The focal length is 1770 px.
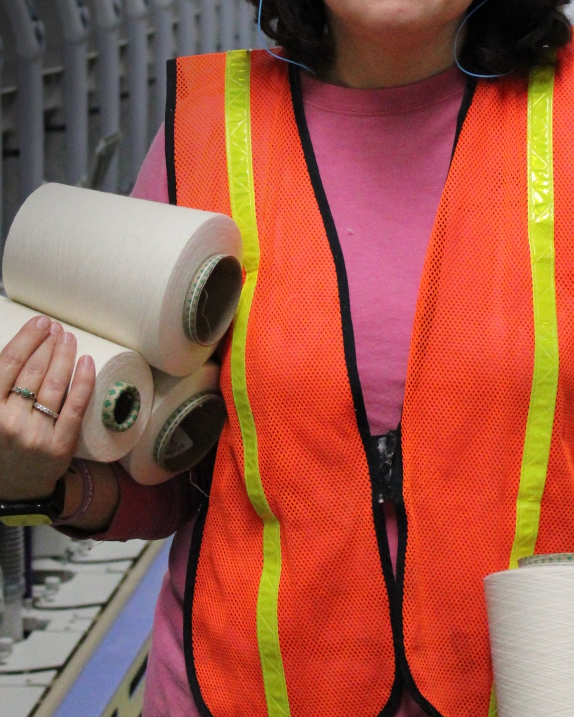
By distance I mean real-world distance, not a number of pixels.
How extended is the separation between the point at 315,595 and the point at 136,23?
3.45 meters

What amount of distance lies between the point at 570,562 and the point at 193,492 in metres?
0.45

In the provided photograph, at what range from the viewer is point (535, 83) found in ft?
5.18

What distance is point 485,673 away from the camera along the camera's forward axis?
60.6 inches

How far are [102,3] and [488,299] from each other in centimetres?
316

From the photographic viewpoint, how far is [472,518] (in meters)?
1.52

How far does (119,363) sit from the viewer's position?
1.51m

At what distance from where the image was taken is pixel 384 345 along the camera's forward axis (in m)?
1.53

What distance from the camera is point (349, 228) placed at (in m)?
1.57

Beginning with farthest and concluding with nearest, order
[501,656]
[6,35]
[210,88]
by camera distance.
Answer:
[6,35], [210,88], [501,656]

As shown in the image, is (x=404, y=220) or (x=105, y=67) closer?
(x=404, y=220)

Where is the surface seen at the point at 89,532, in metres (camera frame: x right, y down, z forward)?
(-0.18, 0.16, 1.63)

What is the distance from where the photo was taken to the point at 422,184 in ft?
5.18

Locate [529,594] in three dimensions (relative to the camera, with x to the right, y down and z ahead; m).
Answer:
(0.19, 0.18, 1.37)

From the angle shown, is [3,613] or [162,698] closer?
[162,698]

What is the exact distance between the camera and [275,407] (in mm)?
1525

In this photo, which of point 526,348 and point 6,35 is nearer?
point 526,348

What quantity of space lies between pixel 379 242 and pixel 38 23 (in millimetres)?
2474

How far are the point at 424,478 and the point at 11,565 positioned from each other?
2.55 metres

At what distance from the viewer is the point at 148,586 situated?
429cm

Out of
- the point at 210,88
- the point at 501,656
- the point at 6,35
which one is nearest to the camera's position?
the point at 501,656

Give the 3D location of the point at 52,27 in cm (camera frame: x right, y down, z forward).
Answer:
(-56, -79, 423)

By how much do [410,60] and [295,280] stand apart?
0.75 ft
